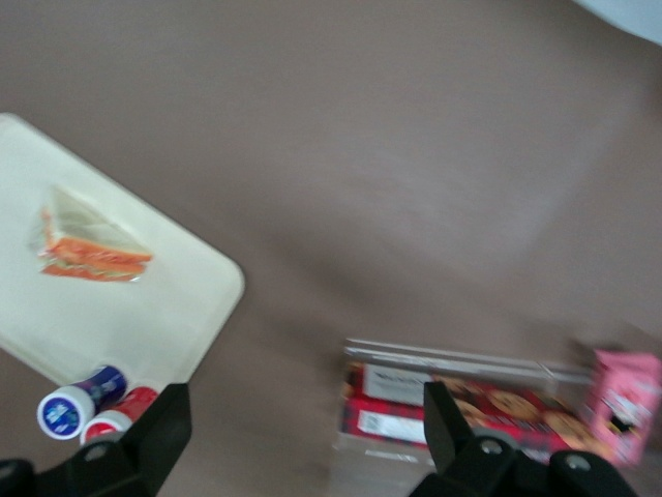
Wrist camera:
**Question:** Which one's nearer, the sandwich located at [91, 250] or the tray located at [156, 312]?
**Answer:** the sandwich

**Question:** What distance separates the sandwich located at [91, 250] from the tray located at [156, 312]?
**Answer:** 11.5 centimetres

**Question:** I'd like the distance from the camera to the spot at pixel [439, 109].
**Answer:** 44.9 centimetres

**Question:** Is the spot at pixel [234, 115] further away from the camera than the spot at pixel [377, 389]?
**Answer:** yes

